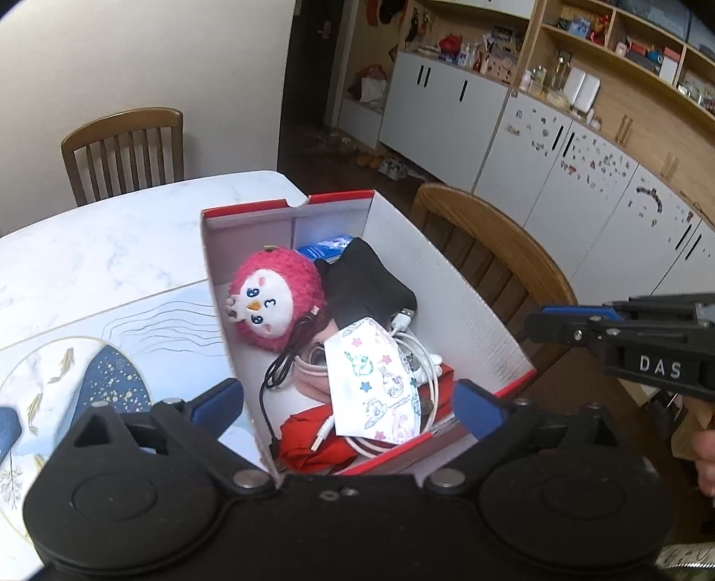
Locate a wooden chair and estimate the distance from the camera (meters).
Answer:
(492, 250), 0.584 meters

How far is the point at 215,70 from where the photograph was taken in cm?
86.8

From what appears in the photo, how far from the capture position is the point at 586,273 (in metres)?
1.361

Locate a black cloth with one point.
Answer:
(367, 286)

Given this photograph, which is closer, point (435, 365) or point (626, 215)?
point (435, 365)

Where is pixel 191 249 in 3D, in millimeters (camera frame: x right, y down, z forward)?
(-214, -71, 403)

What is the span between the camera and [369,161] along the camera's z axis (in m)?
2.370

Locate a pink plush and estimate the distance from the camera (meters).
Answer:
(277, 304), 0.283 meters

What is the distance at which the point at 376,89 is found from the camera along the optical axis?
7.628ft

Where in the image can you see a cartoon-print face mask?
(376, 385)

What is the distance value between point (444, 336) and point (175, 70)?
3.762ft

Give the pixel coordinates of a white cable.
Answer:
(418, 353)

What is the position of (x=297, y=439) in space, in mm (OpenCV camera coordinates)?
(-41, 104, 234)

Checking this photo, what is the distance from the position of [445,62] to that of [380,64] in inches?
31.07

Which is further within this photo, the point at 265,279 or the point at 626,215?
the point at 626,215

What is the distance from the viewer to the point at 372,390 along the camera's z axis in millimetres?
239

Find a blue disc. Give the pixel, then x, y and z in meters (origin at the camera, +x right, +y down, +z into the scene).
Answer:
(114, 378), at (-0.234, 0.075, 0.261)

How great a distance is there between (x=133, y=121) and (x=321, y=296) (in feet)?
3.221

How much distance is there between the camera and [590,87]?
3.749 feet

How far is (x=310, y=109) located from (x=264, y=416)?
118.51 inches

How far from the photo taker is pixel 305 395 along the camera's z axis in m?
0.294

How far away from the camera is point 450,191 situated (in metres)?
0.602

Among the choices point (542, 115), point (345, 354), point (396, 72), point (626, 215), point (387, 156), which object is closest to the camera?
point (345, 354)
